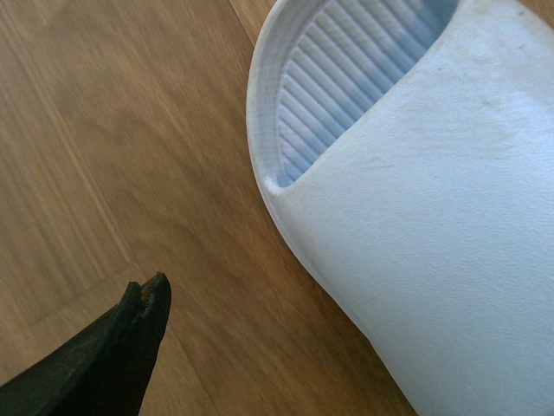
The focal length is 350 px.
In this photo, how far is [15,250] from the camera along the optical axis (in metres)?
0.204

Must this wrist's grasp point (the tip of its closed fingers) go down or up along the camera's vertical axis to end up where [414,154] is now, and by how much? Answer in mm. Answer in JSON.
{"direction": "up", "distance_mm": 35}

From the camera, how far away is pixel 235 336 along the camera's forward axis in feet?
0.521

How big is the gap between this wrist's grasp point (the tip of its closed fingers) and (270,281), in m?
0.048

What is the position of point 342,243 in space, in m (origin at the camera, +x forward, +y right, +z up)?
(0.092, 0.017, -0.008)

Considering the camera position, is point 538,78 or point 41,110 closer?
point 538,78

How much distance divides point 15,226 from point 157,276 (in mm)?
161

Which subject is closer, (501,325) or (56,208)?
(501,325)

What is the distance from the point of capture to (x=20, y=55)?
0.181m

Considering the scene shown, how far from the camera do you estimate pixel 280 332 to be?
5.92 inches

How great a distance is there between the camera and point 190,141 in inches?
5.95

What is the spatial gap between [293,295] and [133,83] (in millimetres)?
120

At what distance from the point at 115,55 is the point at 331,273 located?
142 millimetres

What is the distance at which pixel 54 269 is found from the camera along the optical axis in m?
0.194

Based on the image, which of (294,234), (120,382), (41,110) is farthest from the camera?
(41,110)

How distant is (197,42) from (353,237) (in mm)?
108

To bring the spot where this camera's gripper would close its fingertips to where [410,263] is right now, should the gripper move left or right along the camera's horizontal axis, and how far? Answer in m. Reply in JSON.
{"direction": "right", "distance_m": 0.023}

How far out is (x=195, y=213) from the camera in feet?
0.511

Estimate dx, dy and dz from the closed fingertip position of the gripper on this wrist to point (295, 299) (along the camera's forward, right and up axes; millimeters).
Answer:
(44, -1, -15)

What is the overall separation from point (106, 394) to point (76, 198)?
13.9 cm

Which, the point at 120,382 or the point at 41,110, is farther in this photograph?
the point at 41,110

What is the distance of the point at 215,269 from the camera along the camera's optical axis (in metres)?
0.157

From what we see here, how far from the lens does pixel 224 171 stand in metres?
0.147

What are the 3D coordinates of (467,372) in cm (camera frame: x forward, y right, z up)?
(8.3, 4.6, -3.9)

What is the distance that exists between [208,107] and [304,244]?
0.251ft

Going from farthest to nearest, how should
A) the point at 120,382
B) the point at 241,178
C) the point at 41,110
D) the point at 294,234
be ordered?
the point at 41,110 → the point at 241,178 → the point at 294,234 → the point at 120,382

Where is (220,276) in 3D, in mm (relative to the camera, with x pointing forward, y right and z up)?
(156, -25, -29)
